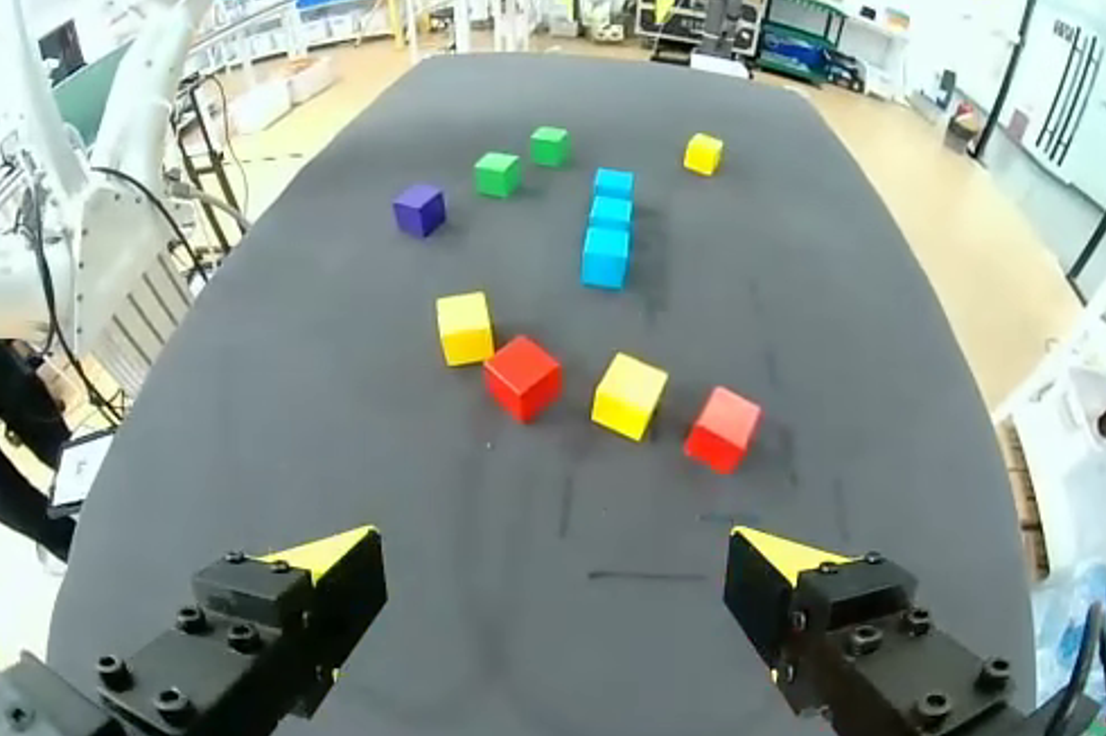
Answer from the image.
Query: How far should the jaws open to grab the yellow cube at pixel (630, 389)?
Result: 29mm
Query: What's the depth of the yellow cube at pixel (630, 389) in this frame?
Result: 248mm
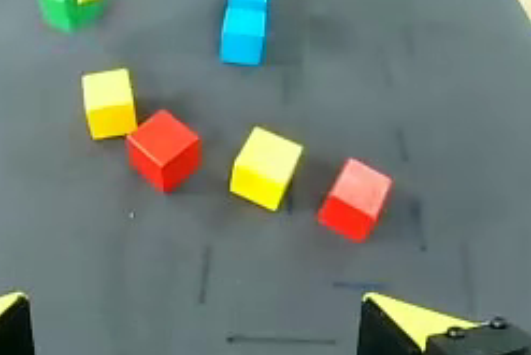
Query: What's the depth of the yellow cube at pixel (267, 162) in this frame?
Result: 247mm
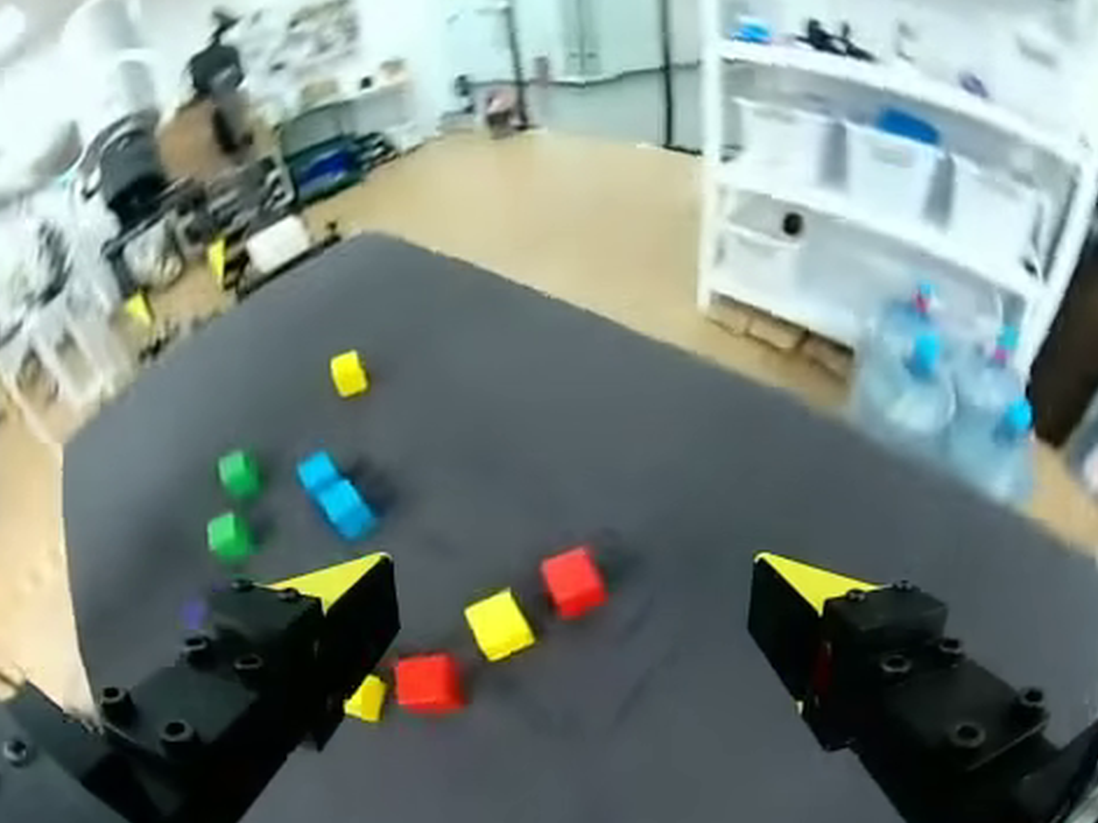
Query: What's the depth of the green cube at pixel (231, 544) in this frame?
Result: 312mm
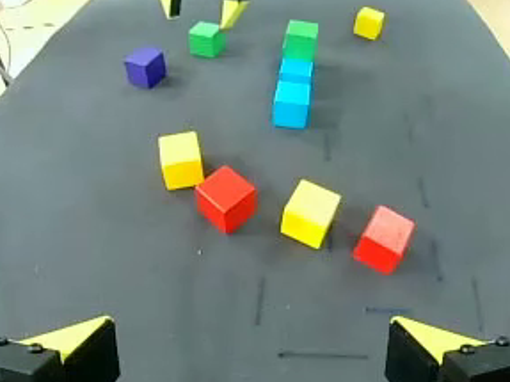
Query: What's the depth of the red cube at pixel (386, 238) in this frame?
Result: 235mm
